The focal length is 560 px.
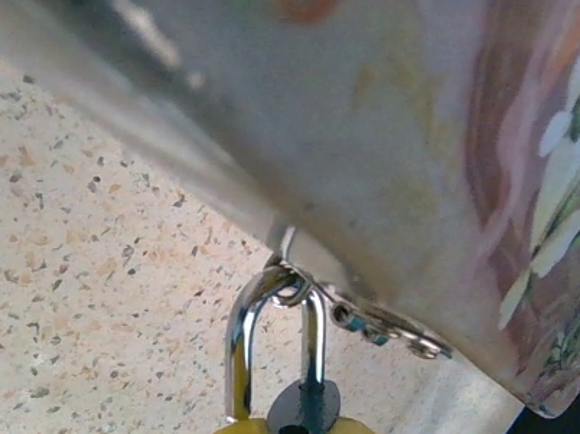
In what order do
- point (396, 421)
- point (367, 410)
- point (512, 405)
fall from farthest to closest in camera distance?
point (512, 405), point (396, 421), point (367, 410)

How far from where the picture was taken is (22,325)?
0.124 meters

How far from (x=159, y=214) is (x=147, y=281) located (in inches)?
0.77

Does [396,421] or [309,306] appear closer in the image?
[309,306]

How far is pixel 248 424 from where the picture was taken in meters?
0.087

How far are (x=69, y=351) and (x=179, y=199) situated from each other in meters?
0.047

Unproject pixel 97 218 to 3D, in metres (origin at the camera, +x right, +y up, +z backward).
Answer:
(-0.043, 0.000, -0.126)

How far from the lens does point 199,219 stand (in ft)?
0.486

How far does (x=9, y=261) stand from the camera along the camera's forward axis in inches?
4.56

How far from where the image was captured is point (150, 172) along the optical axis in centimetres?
13.1

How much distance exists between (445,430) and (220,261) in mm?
332

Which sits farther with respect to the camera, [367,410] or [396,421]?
[396,421]

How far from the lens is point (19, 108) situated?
0.104 metres

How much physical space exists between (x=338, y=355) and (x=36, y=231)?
15.4 centimetres

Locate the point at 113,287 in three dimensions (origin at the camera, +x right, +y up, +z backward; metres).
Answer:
(-0.044, -0.018, -0.138)

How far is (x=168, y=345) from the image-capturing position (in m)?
0.161

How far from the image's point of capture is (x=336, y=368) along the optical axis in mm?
244

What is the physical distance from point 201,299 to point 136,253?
0.031m

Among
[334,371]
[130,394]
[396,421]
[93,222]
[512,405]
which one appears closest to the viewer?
[93,222]

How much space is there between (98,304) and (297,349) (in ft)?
0.316

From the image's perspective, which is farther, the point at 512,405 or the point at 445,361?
the point at 512,405

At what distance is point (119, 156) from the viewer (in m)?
0.123

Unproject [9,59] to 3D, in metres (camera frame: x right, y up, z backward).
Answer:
(-0.044, 0.024, -0.088)
